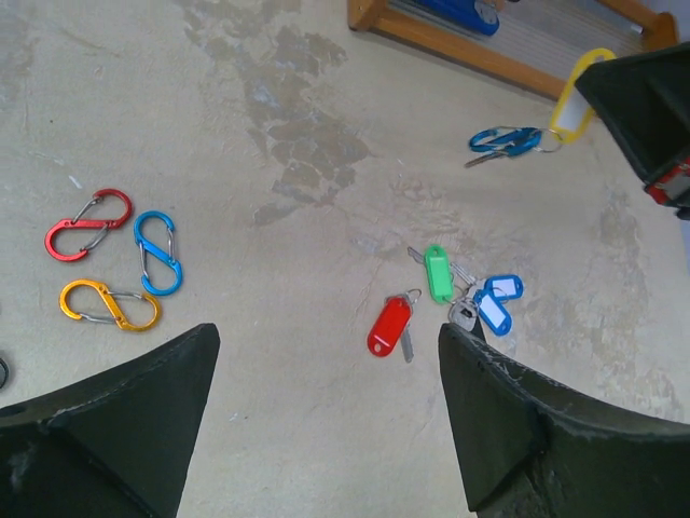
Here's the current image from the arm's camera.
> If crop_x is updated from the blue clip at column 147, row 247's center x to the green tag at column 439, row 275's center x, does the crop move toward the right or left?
right
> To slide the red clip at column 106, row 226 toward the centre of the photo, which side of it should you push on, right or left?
left
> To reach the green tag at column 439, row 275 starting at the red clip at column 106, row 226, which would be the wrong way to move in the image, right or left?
left
